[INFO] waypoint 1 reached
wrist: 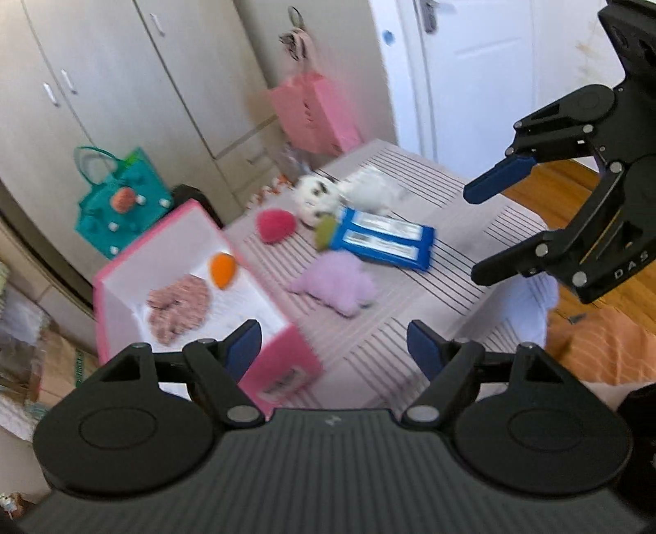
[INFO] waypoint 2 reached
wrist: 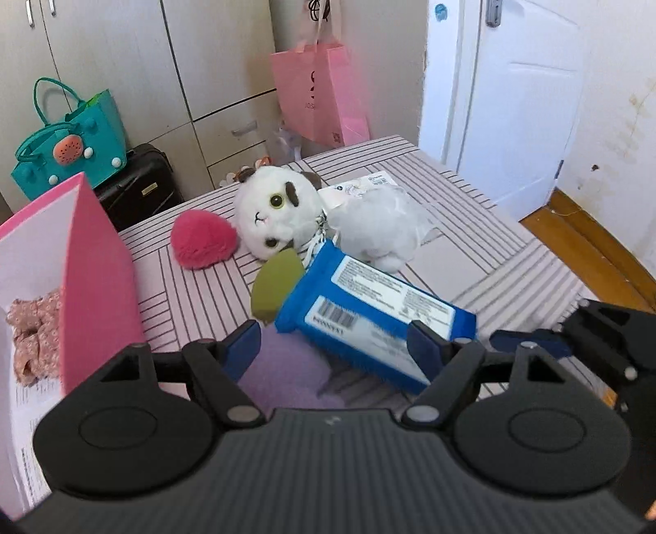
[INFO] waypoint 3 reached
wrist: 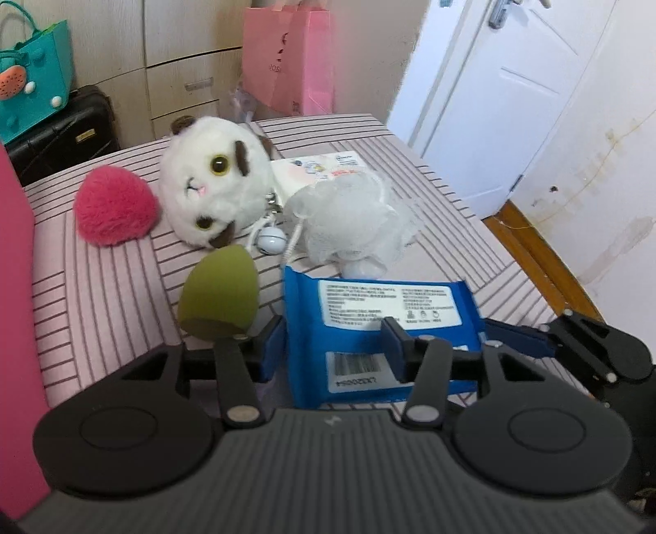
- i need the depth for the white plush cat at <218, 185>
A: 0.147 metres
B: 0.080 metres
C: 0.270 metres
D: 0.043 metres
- A: 0.147 metres
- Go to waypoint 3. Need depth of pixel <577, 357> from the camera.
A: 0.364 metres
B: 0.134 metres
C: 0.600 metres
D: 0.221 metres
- B: 0.134 metres
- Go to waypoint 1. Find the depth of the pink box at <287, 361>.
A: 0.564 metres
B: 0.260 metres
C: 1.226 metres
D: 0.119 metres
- B: 0.260 metres
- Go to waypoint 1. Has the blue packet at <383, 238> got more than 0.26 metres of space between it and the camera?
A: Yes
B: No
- A: Yes
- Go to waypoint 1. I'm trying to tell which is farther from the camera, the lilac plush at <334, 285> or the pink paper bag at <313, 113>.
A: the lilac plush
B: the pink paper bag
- B: the pink paper bag
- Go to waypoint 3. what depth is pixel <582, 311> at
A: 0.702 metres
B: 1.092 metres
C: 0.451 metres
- B: 1.092 metres
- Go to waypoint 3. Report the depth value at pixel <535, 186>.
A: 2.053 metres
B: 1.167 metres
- B: 1.167 metres
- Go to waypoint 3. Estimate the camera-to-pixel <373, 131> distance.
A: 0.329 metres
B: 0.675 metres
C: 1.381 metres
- A: 0.329 metres
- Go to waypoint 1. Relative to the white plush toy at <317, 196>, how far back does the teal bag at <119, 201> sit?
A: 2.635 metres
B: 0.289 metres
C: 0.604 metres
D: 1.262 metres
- B: 0.289 metres
